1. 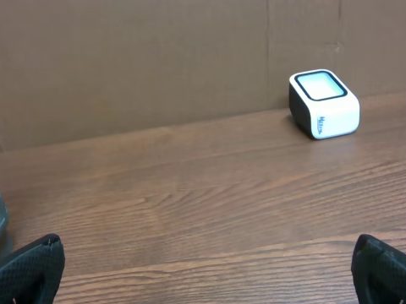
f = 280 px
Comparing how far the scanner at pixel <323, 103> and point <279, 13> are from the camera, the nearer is the scanner at pixel <323, 103>.
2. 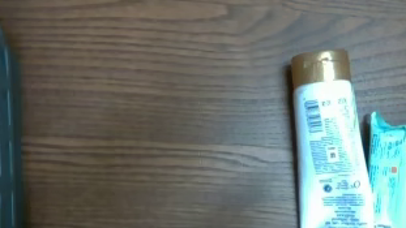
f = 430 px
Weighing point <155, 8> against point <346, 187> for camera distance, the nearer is point <346, 187>.
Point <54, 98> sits 0.380 metres from the camera.
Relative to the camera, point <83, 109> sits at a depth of 0.377 metres.
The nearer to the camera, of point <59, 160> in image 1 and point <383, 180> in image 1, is point <383, 180> in image 1.
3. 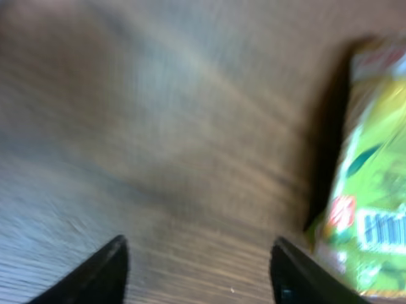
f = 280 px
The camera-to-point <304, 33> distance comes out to 0.148 metres.
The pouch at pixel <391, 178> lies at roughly 0.145 metres from the camera.
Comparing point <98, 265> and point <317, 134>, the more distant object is point <317, 134>.
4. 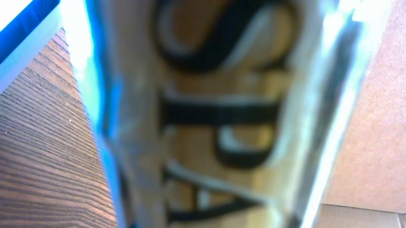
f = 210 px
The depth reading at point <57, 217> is 0.158 metres.
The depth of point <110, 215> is 0.203 metres.
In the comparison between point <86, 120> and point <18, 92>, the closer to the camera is point <18, 92>.
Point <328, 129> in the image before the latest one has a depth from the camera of 0.169 metres.
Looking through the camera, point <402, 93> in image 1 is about 0.604 metres away.
